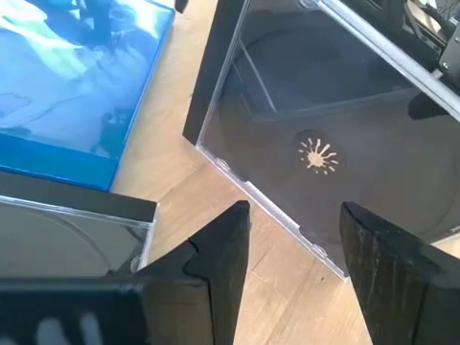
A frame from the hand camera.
Q1. How far away from the fingertips is the dark case located at column 362, row 163?
A: 9 cm
B: 5 cm
A1. B

